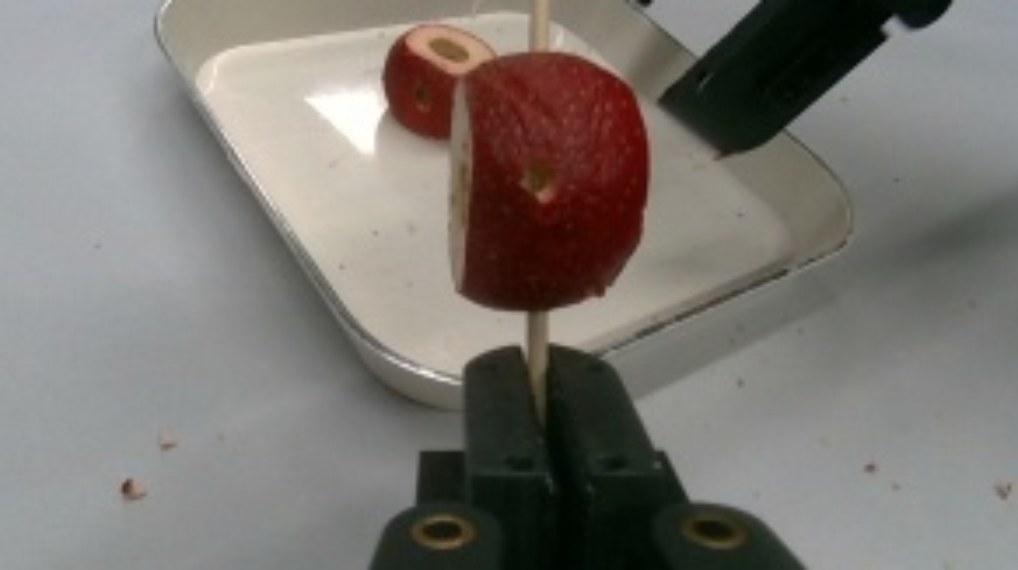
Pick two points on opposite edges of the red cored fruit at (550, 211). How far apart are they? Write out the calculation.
Actual size ≈ 2.7 cm
Endpoints: (550, 54), (550, 305)
Apparent size = 305 − 54 = 251 px
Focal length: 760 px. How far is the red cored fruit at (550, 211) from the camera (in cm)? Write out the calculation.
Depth = focal length × actual size ÷ apparent size = 760 × 2.7 ÷ 251 = 8.2 cm
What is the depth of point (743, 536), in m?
0.068
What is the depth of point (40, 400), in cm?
13.9
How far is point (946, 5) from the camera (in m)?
0.141
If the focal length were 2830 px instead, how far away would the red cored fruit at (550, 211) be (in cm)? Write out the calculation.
Depth = focal length × actual size ÷ apparent size = 2830 × 2.7 ÷ 251 = 30.4 cm
